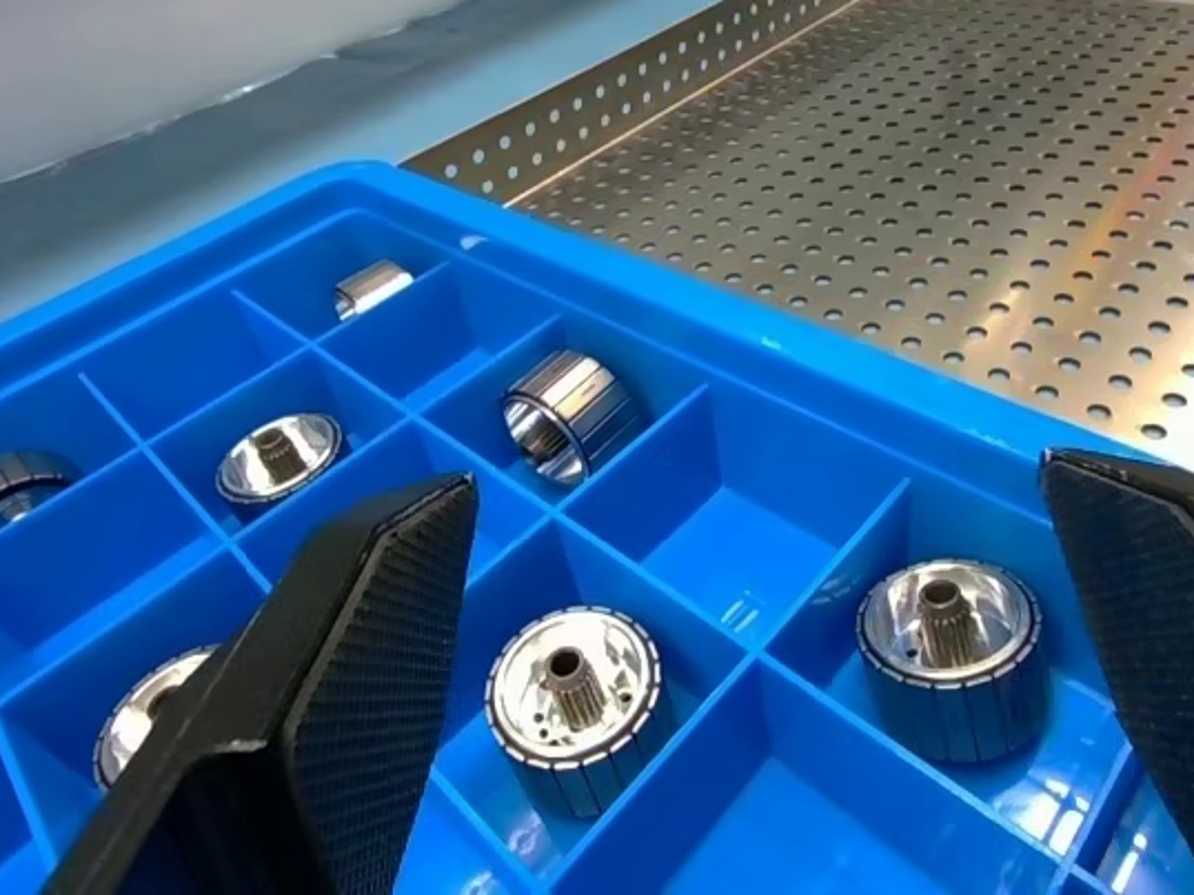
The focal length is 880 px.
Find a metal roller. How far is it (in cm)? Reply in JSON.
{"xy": [946, 629], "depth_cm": 16.1}
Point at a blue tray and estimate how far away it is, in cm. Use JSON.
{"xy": [802, 463], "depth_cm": 20.1}
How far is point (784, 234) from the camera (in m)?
0.339
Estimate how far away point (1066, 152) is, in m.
0.357
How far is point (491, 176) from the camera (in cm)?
40.0
